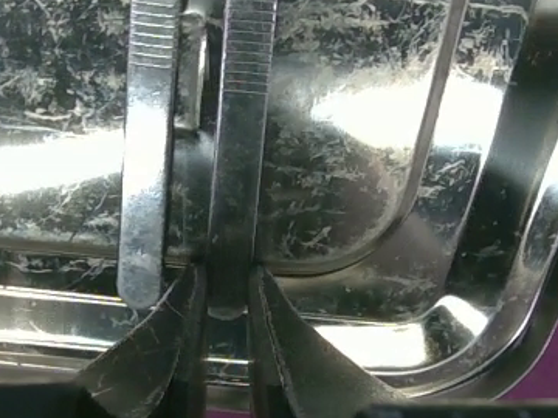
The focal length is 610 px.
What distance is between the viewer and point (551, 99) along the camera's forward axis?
132mm

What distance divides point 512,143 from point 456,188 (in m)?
0.015

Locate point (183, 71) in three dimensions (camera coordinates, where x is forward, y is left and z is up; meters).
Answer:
(0.125, 0.020, 0.028)

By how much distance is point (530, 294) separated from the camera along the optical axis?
0.151 metres

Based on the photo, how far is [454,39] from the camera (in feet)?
0.412

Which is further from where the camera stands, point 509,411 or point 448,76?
point 448,76

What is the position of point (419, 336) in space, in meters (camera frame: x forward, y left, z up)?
(0.158, -0.035, -0.032)

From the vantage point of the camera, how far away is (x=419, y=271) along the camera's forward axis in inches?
5.93

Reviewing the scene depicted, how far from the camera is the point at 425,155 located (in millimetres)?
137

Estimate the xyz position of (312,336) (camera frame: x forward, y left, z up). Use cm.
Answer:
(9.9, -0.5, -2.1)

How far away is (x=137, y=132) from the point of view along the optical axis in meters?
0.128

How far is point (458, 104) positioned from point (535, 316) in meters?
0.058

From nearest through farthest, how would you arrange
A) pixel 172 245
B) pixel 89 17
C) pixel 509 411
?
pixel 509 411, pixel 89 17, pixel 172 245

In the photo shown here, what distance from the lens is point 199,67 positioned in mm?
124

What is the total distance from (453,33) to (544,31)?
0.018m

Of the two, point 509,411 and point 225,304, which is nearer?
point 509,411

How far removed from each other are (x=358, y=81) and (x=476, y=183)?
0.037 metres

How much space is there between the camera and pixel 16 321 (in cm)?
15.1

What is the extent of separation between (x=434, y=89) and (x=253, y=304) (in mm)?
59

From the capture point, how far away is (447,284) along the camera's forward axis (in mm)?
153

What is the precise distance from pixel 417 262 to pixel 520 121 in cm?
4.0

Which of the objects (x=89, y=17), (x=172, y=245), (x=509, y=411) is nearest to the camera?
(x=509, y=411)
